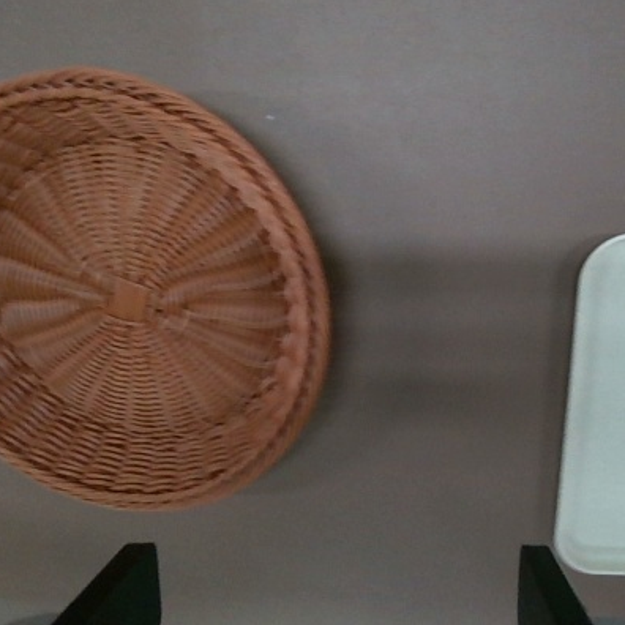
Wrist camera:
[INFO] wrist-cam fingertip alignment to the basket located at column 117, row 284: 0.179 meters to the left, 0.056 meters up.
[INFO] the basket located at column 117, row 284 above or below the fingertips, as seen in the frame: Above.
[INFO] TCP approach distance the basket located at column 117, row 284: 0.284 meters.
